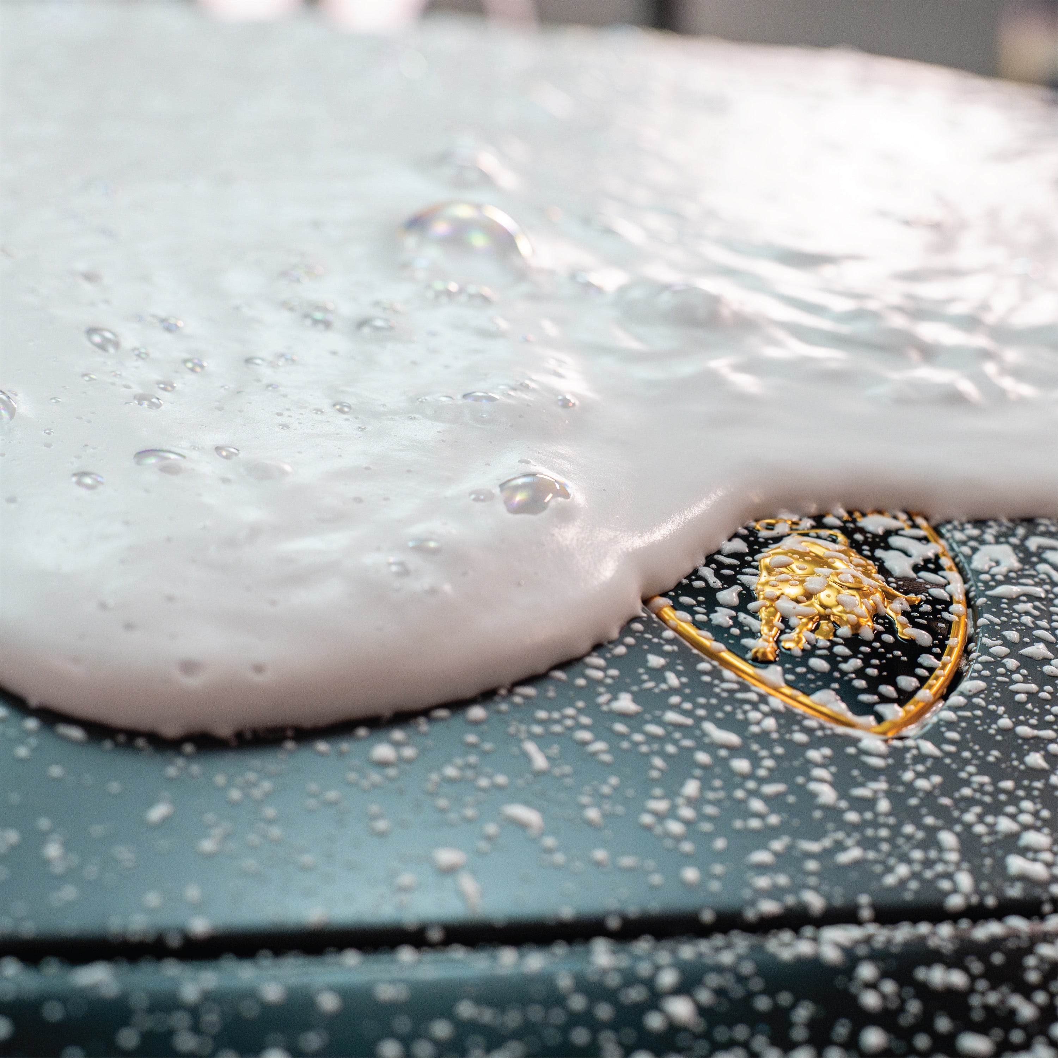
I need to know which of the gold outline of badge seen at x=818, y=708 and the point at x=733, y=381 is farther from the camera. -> point at x=733, y=381
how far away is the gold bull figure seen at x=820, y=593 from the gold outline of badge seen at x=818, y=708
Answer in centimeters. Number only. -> 3
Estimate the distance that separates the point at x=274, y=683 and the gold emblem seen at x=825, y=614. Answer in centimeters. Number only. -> 11
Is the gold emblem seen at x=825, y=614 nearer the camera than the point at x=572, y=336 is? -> Yes.
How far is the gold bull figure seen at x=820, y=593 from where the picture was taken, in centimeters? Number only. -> 32
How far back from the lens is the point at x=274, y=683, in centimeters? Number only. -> 28
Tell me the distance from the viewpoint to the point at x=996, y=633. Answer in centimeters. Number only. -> 32
